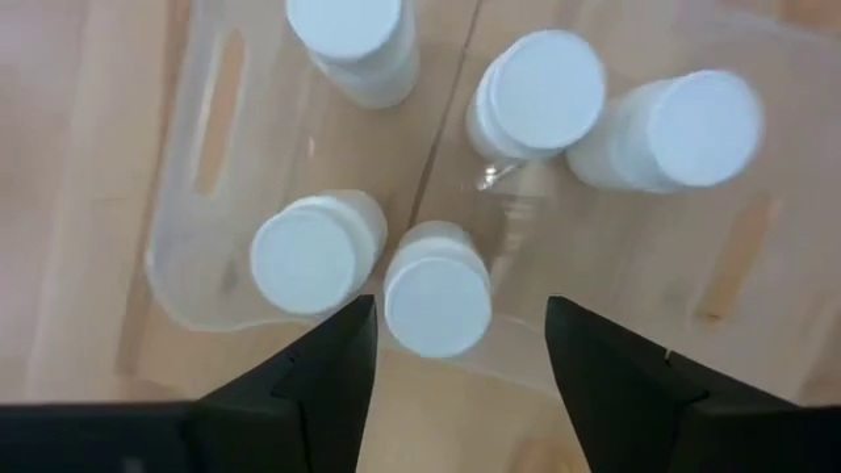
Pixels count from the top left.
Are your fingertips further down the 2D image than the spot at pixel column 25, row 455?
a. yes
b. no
b
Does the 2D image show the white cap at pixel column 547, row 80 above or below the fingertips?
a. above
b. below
a
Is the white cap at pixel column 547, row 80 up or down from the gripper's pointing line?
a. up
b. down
a
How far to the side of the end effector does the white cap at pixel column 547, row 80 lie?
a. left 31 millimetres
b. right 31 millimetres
b
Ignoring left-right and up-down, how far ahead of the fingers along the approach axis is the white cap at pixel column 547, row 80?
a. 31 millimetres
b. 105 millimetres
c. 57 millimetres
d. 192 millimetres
c
